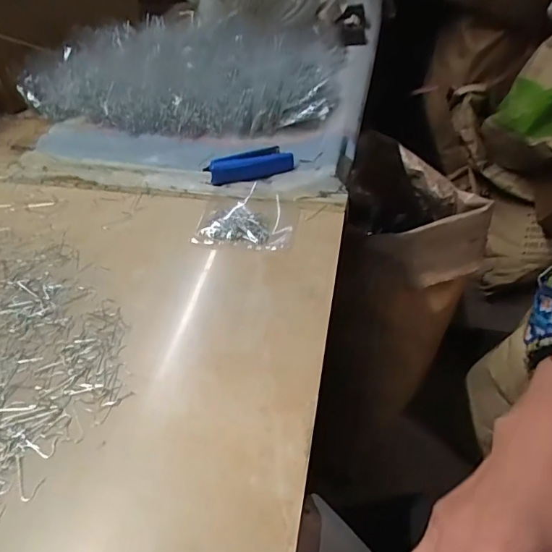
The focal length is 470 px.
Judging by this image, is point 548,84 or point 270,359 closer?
point 270,359

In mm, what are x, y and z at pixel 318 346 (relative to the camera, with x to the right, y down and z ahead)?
(34, 57, 378)

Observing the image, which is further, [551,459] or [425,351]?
[425,351]

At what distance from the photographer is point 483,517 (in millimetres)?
263

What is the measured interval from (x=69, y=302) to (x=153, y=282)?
0.075 meters

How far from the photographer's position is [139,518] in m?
0.279

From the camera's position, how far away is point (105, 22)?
2.479ft

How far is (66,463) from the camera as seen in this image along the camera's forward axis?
305 mm

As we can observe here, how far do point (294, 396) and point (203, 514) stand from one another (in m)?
0.103

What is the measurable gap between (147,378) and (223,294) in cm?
10.1

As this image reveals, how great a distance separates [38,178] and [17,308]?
0.699 feet

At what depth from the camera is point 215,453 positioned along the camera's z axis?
31.2 cm

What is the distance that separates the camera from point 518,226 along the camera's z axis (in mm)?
1154

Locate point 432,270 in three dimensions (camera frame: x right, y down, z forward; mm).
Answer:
(260, -9, 790)

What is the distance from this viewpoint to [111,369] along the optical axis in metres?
0.360

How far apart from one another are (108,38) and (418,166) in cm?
56.5

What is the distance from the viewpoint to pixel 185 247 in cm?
47.1

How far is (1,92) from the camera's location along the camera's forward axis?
26.08 inches

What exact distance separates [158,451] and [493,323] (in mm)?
1057

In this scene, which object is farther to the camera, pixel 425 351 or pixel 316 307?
pixel 425 351

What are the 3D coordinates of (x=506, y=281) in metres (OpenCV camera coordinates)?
(0.566, 0.015, 1.170)

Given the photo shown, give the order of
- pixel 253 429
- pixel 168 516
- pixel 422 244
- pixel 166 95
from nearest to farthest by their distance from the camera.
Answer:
pixel 168 516
pixel 253 429
pixel 166 95
pixel 422 244

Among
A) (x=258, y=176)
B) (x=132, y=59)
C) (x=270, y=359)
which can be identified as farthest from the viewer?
(x=132, y=59)
